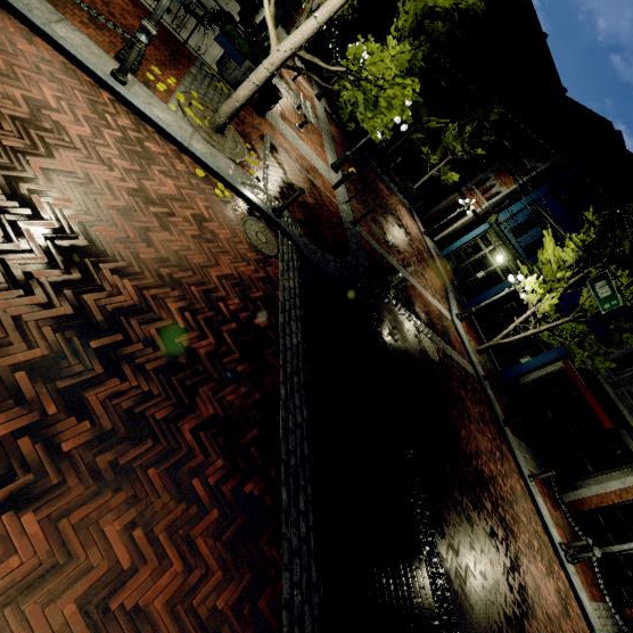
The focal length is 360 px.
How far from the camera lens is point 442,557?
21.3ft

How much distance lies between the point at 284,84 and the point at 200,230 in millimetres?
13205

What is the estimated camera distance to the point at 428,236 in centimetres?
2465

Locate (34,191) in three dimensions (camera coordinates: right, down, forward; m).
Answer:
(-3.14, -1.40, 3.98)

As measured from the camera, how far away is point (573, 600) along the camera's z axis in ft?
33.9

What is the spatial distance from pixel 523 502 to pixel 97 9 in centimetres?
1637

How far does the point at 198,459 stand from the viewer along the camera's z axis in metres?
3.90

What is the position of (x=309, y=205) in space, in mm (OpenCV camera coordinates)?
(-210, -3167, 10167)

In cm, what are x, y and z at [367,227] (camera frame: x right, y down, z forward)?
(202, -362, 1443)

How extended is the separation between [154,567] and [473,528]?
282 inches

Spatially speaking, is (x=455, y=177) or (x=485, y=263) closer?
(x=485, y=263)

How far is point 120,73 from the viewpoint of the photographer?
5961mm

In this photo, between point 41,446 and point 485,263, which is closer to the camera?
point 41,446

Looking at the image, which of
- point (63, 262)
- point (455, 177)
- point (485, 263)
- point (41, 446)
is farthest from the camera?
point (455, 177)

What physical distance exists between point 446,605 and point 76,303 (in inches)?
268

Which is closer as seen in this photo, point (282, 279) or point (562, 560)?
point (282, 279)

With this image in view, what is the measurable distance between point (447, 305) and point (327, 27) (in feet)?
69.1

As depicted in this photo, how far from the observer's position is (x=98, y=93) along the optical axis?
5.71 meters

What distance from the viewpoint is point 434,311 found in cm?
1564

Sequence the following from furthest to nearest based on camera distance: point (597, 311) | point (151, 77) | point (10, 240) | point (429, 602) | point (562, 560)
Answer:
point (597, 311)
point (562, 560)
point (151, 77)
point (429, 602)
point (10, 240)

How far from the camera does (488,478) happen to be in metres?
10.2

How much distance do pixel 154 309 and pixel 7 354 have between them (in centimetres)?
157

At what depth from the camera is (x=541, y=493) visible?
1312 cm
